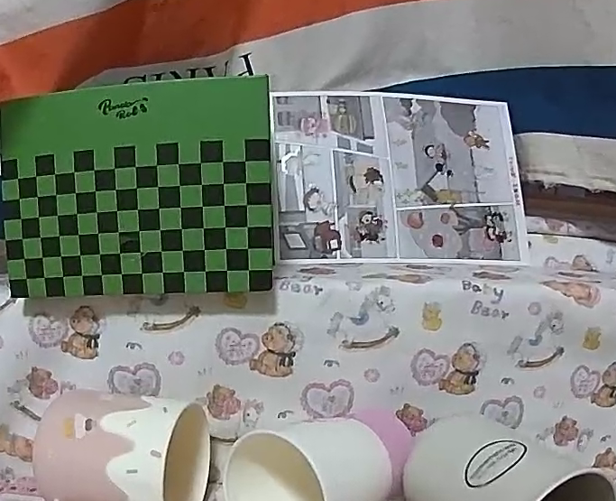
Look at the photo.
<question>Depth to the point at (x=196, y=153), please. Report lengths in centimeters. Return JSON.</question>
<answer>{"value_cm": 32.4}</answer>
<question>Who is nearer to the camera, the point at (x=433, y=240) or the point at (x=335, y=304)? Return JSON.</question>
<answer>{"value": "point at (x=335, y=304)"}</answer>
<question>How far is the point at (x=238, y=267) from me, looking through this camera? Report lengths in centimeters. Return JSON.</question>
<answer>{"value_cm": 33.5}</answer>
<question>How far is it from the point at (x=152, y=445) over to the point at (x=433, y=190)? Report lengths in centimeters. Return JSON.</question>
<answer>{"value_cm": 31.7}</answer>
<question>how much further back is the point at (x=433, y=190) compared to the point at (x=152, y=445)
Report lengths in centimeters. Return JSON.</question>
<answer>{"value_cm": 19.8}</answer>
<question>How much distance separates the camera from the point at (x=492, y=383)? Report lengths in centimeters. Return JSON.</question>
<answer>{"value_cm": 37.7}</answer>
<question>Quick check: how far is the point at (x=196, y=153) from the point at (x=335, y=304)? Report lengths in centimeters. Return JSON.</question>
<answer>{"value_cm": 13.1}</answer>
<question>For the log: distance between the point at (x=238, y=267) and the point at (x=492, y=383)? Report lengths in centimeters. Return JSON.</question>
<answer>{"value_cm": 19.9}</answer>
